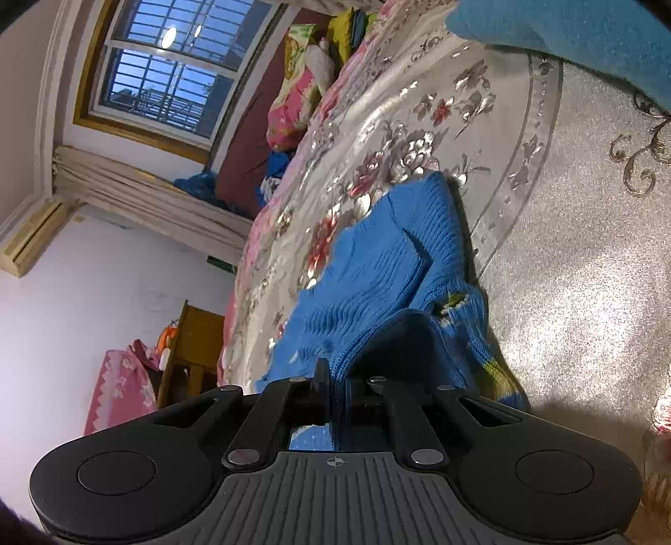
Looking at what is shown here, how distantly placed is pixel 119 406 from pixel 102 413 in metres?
0.120

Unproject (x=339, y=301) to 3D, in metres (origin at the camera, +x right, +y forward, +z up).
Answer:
(0.002, 0.274, -0.011)

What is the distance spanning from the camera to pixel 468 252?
0.636 ft

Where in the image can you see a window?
(167, 67)

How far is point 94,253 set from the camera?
1937 millimetres

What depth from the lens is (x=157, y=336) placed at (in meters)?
1.898

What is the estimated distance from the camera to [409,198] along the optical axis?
26.7 centimetres

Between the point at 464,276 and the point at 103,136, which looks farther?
the point at 103,136

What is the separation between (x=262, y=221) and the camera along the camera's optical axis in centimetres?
120.5

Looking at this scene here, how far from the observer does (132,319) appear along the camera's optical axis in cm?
185.7

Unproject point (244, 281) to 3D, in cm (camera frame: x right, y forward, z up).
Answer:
(-35.7, 118.0, 3.1)

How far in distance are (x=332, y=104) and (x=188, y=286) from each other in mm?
1982

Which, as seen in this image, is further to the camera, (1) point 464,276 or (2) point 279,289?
(2) point 279,289

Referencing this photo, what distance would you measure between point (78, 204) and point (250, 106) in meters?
1.870

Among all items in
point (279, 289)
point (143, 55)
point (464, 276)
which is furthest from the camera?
point (143, 55)

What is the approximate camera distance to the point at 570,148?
5.11 inches

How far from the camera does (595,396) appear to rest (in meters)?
0.093

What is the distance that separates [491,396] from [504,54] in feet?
0.962
